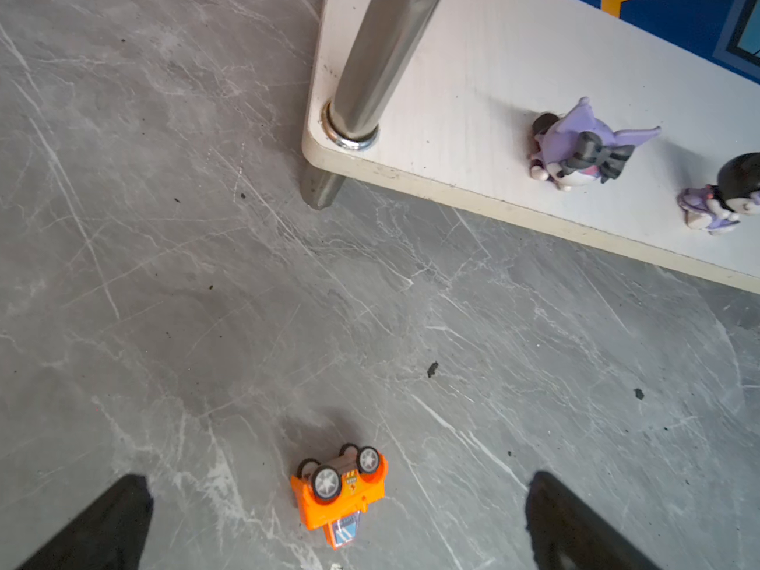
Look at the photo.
Please give the horizontal and the vertical move that line up the jaws with the lilac figurine at (582,154).
right by 0.121 metres; up by 0.050 metres
In the left-right direction, how far is the black-and-purple figurine at (757,185) from the fingers?
right by 0.239 metres
Distance from the jaw tips to the lilac figurine at (582,154) along the approach axis?
approx. 0.130 metres
How far would the fingers have to move in a straight line to touch the toy car at (337,486)?
approx. 0.090 metres
Say the depth of the black-and-purple figurine at (757,185).
approx. 0.220 metres
